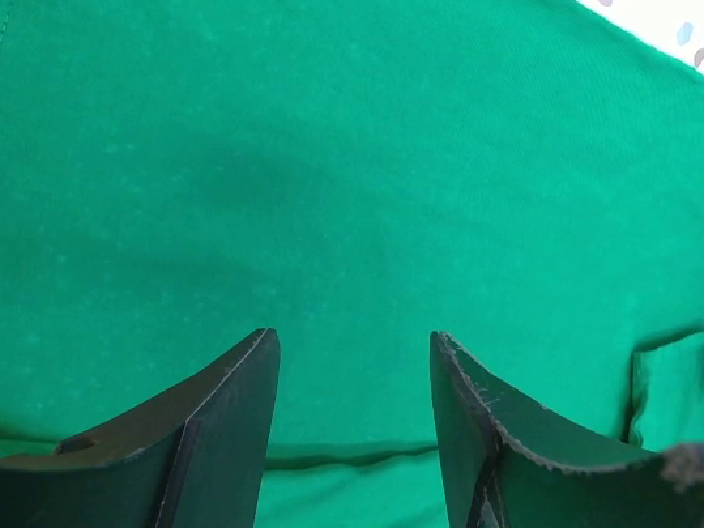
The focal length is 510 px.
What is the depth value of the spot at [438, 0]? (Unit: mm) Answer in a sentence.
Relative to the camera, the spot at [438, 0] sits at a depth of 213 millimeters.
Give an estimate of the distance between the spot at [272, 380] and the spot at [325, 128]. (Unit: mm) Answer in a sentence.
Between the spot at [272, 380] and the spot at [325, 128], the distance is 111 millimeters.
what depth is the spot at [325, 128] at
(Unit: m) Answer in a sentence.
Measured from the camera, the spot at [325, 128] is 0.208 meters away.
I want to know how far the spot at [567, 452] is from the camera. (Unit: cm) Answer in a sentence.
The camera is separated from the spot at [567, 452] by 6.4 centimeters.
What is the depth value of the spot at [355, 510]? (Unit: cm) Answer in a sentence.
The distance from the camera to the spot at [355, 510] is 24.7 centimeters.
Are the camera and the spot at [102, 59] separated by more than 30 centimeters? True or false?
false
